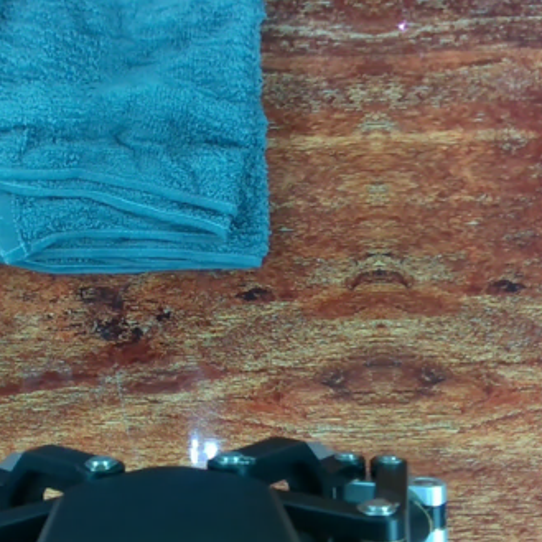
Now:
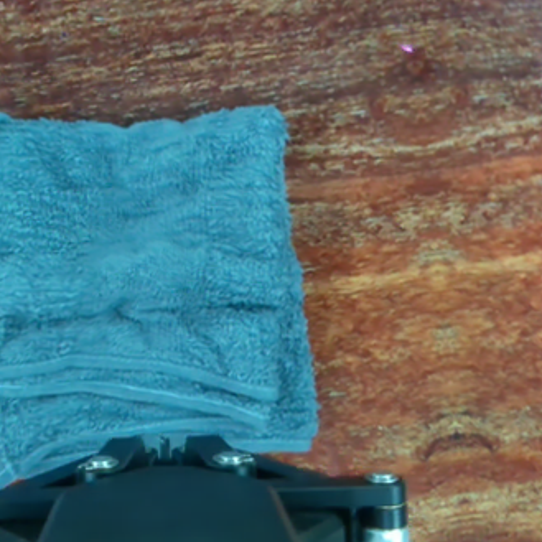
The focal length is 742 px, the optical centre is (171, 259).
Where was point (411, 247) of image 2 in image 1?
[356, 117]
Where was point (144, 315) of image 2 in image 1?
[137, 143]
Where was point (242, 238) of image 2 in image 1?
[220, 83]
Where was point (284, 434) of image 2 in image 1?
[240, 250]
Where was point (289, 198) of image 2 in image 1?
[262, 66]
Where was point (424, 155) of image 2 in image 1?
[373, 42]
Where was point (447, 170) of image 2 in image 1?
[391, 56]
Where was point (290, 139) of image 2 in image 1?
[268, 19]
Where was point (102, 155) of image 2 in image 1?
[115, 11]
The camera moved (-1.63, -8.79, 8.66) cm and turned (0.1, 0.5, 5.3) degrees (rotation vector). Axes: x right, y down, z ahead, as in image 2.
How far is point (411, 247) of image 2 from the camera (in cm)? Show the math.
In image 1: (356, 117)
Lens distortion: small
With the camera's turn undone = (356, 117) rotated by (-0.1, -0.5, -5.3) degrees = (335, 102)
Parallax in y = 102 - 247 = -145 px
Pixels from centre = 102 - 259 = -157 px
Depth = (focal length * move down - pixels from centre * move ahead) / parallax = (742 * (-8.79) - (-157) * 8.66) / (-145) = (-6522.18 - (-1359.62)) / (-145) = -5162.56 / (-145) = 35.6 cm
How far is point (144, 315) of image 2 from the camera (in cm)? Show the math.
In image 1: (137, 143)
Lens distortion: small
With the camera's turn undone = (137, 143) rotated by (-0.1, -0.5, -5.3) degrees = (120, 148)
Parallax in y = 148 - 315 = -167 px
Pixels from centre = 148 - 259 = -111 px
Depth = (focal length * move down - pixels from centre * move ahead) / parallax = (742 * (-8.79) - (-111) * 8.66) / (-167) = (-6522.18 - (-961.26)) / (-167) = -5560.92 / (-167) = 33.3 cm
